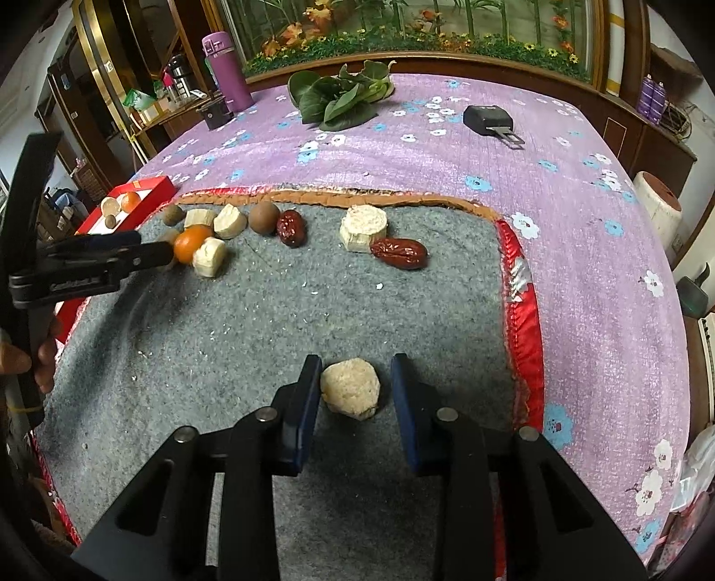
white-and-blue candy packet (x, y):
no white-and-blue candy packet visible
